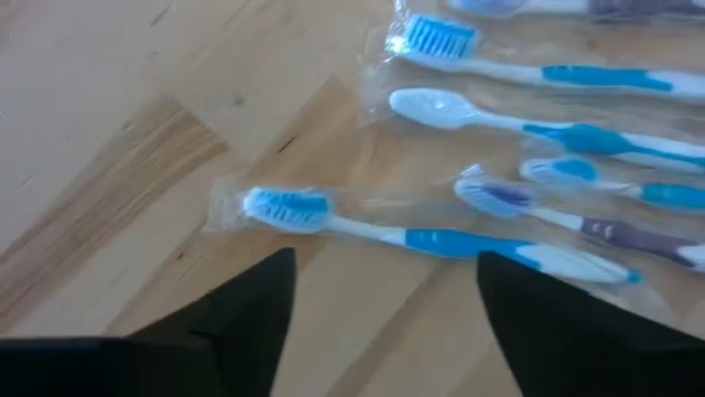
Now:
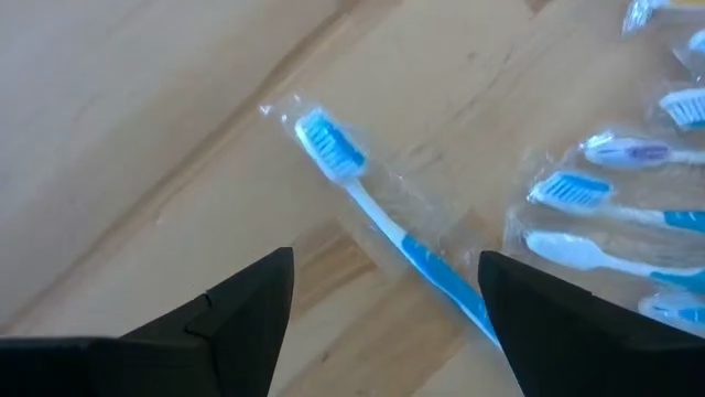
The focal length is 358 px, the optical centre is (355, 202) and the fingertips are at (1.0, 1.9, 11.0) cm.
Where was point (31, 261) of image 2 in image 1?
out of view
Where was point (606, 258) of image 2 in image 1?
[476, 115]
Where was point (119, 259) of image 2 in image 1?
out of view
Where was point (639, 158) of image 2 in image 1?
out of view
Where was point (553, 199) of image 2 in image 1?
[414, 50]
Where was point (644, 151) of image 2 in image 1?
out of view
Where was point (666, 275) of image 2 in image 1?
[542, 128]
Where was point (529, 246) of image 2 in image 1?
[392, 106]
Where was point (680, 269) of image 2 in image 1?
[552, 122]
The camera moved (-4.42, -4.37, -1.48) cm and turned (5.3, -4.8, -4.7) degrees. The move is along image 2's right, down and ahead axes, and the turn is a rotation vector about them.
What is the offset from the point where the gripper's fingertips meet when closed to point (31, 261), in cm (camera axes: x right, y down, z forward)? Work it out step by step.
Match in image 1: out of view, so can't triangulate
Depth ~ 14.3 cm
Right of the camera ~ -13.1 cm
Down from the camera ~ 2.4 cm
From the fingertips = (right, down, depth) - fingertips = (-13.1, 2.4, 14.3) - (1.0, 1.9, 11.0) = (-14.1, 0.5, 3.3) cm
Would closing now pinch that exact spot? no
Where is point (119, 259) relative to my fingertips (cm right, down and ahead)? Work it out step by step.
Match in image 1: out of view, so can't triangulate
Depth ~ 14.6 cm
Right of the camera = (x - centre x) * depth / focal length = (119 - 355) * 14.6 / 358 = -9.6 cm
Down from the camera = (y - centre y) * depth / focal length = (259 - 202) * 14.6 / 358 = 2.3 cm
From the fingertips = (right, down, depth) - fingertips = (-9.6, 2.3, 14.6) - (1.0, 1.9, 11.0) = (-10.6, 0.4, 3.6) cm
Would closing now pinch that exact spot? no
